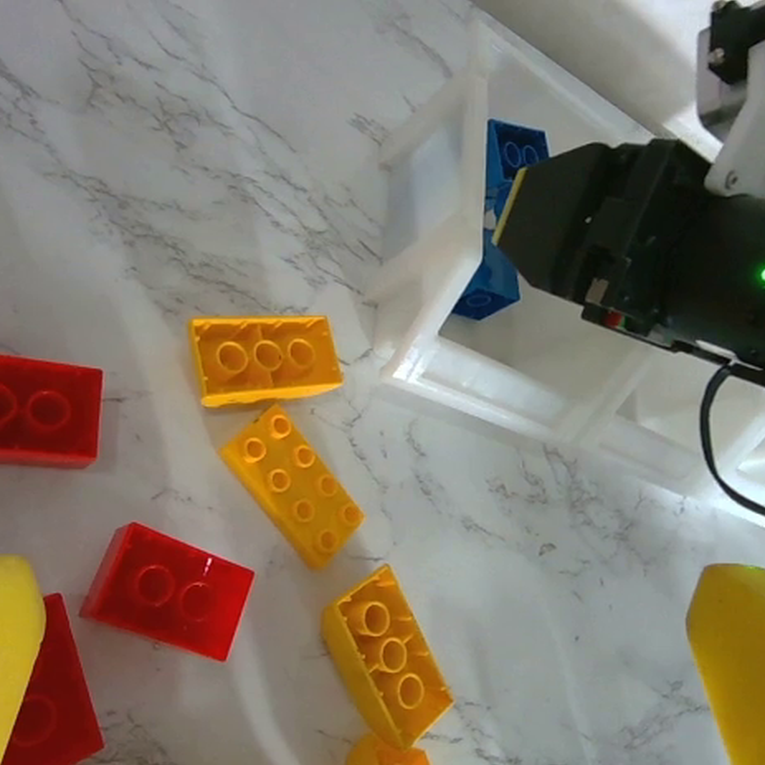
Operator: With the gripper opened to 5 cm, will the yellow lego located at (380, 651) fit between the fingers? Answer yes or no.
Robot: Yes.
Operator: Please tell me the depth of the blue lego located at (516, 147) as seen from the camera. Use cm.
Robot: Approx. 32.6 cm.
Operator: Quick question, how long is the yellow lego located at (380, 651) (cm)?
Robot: Approx. 6.3 cm.
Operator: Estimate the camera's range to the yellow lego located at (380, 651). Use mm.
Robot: Approx. 253 mm.
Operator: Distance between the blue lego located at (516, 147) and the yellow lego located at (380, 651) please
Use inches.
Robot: Approx. 9.7 in.
